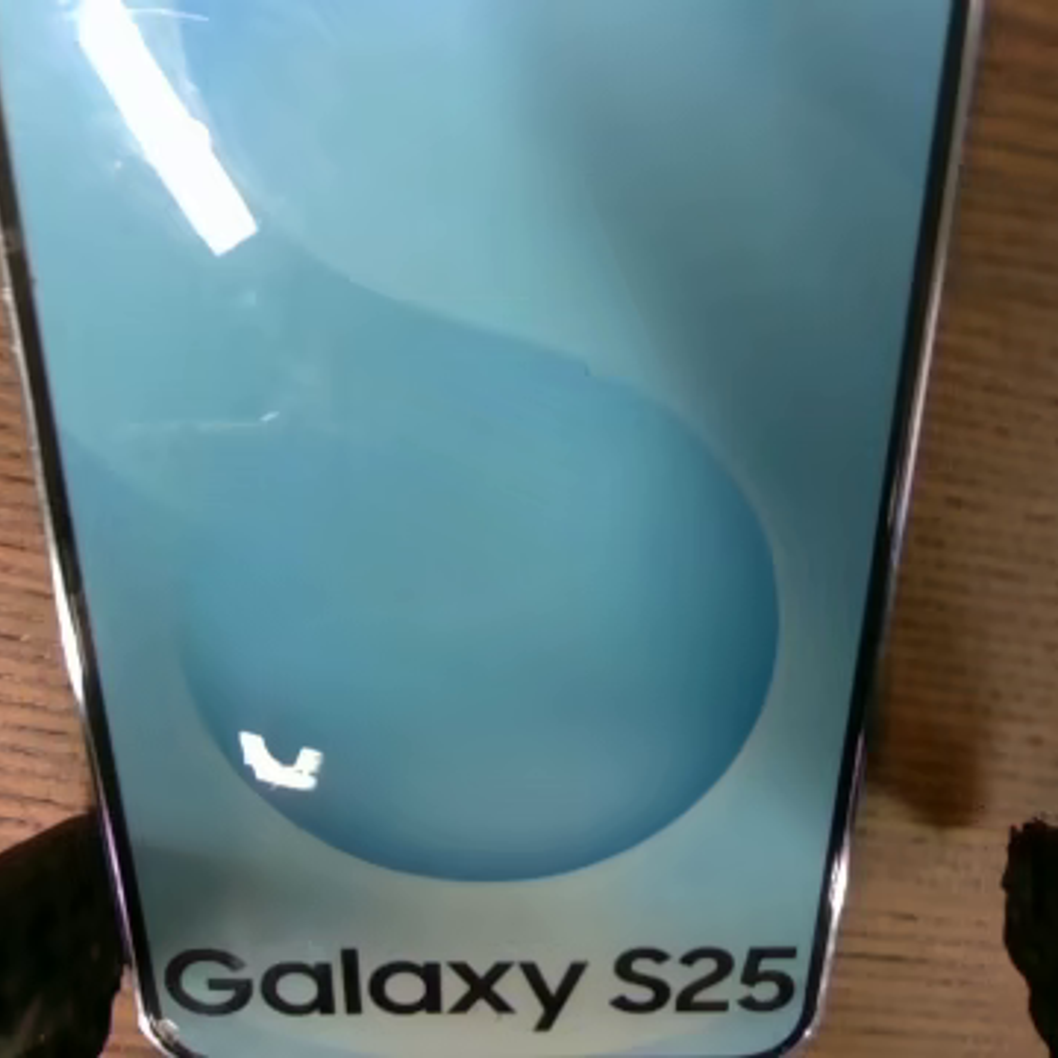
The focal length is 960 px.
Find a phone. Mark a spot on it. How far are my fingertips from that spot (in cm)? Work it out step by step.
Where the fingertips would meet: pixel (576, 868), depth ~ 9.5 cm
Phone: pixel (471, 263), depth ~ 7.1 cm
Forward = object depth - fingertip depth = 7.1 - 9.5 = -2.4 cm
Right of the fingertips ~ -0.8 cm
Down from the fingertips ~ -5.4 cm
Total distance = sqrt(forward**2 + right**2 + down**2) = sqrt((-2.4)**2 + (-0.8)**2 + (-5.4)**2) = 6.0 cm
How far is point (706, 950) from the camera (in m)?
0.09
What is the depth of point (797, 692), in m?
0.09
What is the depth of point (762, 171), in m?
0.07
